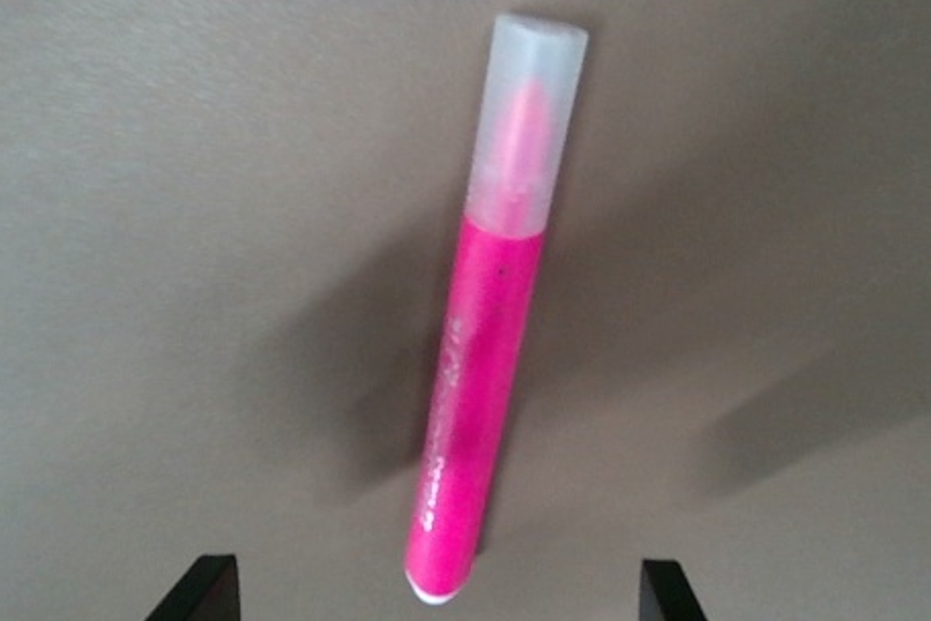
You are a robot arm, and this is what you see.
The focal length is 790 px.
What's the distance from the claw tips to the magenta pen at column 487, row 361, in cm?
4.8 cm.
